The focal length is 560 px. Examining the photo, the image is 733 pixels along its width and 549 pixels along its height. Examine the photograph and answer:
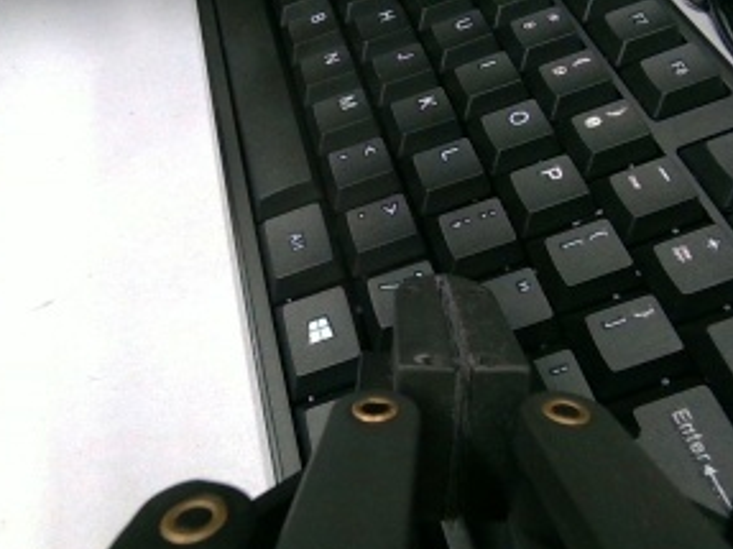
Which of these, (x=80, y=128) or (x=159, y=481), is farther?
(x=80, y=128)

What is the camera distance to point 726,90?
0.127 m

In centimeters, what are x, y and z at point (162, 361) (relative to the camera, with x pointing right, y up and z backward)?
(-5.2, -2.2, -14.1)

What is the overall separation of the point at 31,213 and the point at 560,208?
6.19 inches

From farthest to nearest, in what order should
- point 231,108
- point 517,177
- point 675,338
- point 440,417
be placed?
1. point 231,108
2. point 517,177
3. point 675,338
4. point 440,417

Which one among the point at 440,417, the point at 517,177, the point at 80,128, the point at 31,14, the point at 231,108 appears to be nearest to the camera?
the point at 440,417

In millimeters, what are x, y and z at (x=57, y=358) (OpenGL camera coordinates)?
(-82, -22, -148)

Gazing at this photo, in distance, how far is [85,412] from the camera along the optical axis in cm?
13.9

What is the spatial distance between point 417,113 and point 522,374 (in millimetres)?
90

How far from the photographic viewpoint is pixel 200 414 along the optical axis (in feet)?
0.434

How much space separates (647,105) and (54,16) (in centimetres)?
22.5

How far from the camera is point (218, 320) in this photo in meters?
0.144

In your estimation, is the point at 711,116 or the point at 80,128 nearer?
the point at 711,116

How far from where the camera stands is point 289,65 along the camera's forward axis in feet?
0.547

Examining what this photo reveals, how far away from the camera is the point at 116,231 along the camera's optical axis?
0.165 meters

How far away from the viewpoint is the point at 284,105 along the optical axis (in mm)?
154

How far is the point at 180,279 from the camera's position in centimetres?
15.3

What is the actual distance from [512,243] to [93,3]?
20.6 centimetres

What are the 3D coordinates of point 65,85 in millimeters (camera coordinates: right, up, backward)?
(-109, 69, -204)

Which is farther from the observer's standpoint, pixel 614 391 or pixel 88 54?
pixel 88 54

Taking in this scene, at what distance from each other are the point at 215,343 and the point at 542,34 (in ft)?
0.380

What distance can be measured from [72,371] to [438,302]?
108 millimetres

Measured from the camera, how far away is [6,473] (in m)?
0.135
